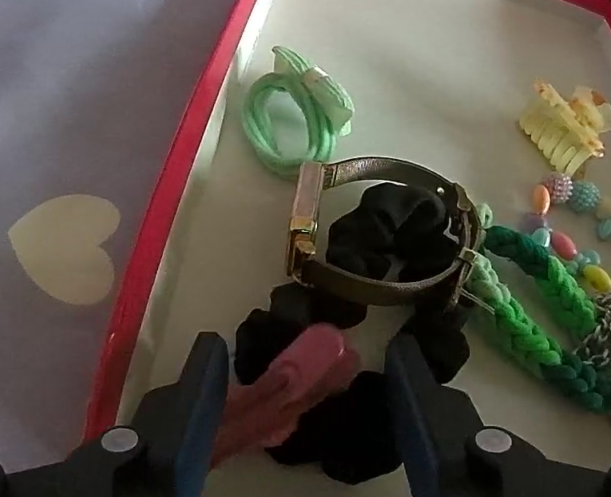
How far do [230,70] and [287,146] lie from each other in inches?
1.48

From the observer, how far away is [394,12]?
0.747ft

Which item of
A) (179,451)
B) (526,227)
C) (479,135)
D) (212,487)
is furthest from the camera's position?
(479,135)

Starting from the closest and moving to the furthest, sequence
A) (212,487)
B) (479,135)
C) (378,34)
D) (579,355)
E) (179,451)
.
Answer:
(179,451) → (212,487) → (579,355) → (479,135) → (378,34)

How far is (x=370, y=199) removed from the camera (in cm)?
14.6

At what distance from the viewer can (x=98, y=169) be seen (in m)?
0.154

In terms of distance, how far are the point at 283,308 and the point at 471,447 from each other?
0.214 ft

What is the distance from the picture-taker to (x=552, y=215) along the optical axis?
6.95 inches

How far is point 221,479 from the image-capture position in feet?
0.384

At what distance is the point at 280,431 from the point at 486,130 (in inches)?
5.87

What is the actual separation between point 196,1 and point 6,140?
0.107m

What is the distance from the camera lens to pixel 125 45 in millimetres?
181

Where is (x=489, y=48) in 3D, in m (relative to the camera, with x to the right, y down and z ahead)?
(0.094, -0.101, 0.224)

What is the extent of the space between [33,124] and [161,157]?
0.052m

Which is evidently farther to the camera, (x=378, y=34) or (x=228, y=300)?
(x=378, y=34)

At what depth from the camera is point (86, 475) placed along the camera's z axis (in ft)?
0.224

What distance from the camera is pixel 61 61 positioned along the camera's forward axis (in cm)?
17.1

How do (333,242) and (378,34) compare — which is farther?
(378,34)

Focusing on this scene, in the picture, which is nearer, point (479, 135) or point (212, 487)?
point (212, 487)

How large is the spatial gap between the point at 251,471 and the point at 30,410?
2.46 inches

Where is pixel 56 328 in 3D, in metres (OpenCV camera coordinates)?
(-0.071, 0.024, 0.128)

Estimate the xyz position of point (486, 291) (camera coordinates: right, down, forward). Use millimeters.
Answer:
(56, 14, 145)

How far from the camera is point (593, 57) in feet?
0.771
